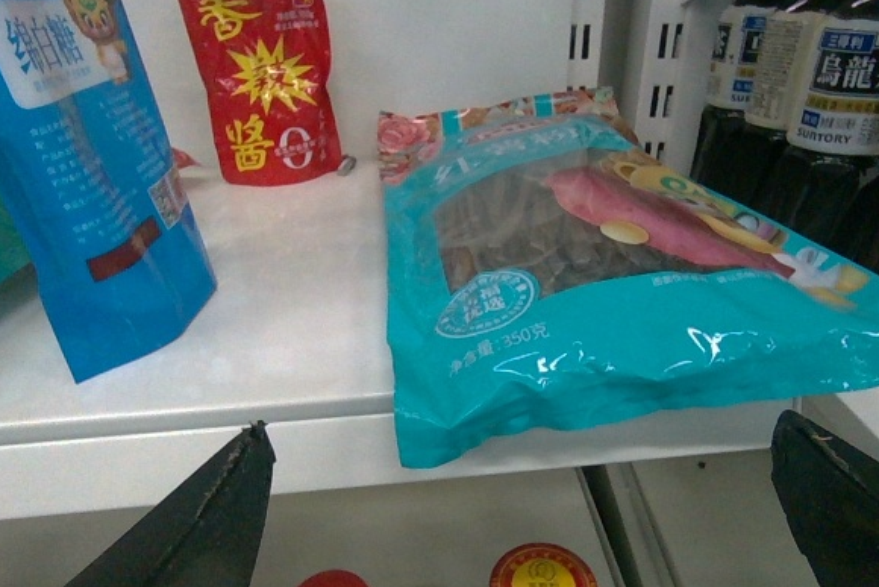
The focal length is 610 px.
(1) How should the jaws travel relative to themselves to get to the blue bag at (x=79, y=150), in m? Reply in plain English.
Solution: Your fingertips get to the blue bag at (x=79, y=150) if you move the hand 0.150 m to the left, 0.009 m up and 0.151 m forward.
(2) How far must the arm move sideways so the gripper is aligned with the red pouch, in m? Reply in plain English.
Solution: The side offset from the fingertips to the red pouch works out to 0.153 m to the left.
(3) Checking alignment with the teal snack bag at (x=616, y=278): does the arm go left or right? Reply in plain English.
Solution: From the hand's current position, the teal snack bag at (x=616, y=278) is to the right.
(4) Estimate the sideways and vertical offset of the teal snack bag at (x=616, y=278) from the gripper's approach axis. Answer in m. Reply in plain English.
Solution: The alignment correction needed for the teal snack bag at (x=616, y=278) in the gripper frame is 0.051 m to the right and 0.037 m down.
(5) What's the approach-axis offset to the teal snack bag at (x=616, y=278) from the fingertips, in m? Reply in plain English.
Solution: The remaining forward travel before the fingers are even with the teal snack bag at (x=616, y=278) is 0.134 m.
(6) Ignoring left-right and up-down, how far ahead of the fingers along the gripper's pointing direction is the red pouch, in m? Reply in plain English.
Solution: Along the gripper's pointing direction, the red pouch lies ahead of the fingertips by 0.392 m.
